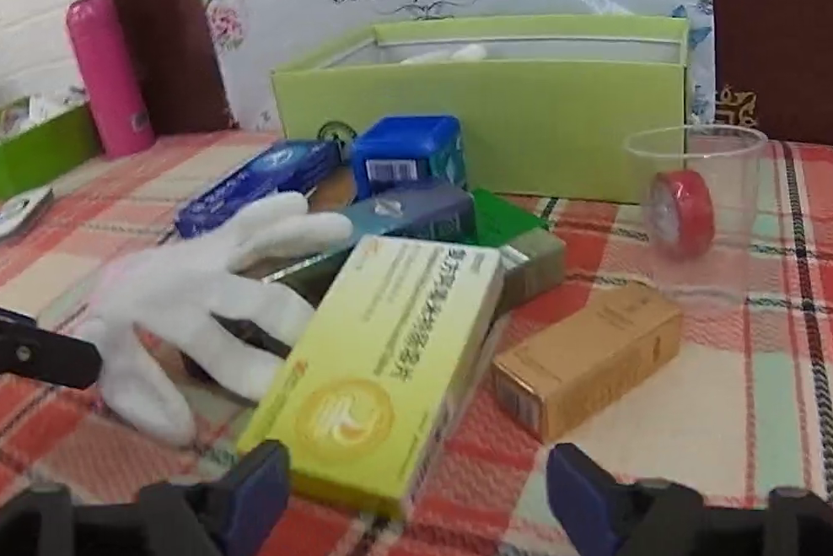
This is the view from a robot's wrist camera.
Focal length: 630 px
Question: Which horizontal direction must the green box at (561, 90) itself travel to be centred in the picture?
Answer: left

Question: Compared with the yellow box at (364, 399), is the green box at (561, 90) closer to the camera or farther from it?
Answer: farther

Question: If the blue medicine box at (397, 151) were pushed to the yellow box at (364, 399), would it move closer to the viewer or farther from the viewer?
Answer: closer

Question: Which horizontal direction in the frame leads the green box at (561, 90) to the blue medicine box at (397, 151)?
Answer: left

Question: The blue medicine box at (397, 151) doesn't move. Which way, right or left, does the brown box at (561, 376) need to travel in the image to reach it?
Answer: left

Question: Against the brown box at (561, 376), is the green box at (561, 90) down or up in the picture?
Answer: up

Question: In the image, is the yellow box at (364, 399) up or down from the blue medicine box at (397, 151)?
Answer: down

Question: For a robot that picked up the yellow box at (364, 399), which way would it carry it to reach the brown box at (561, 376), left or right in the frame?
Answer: right

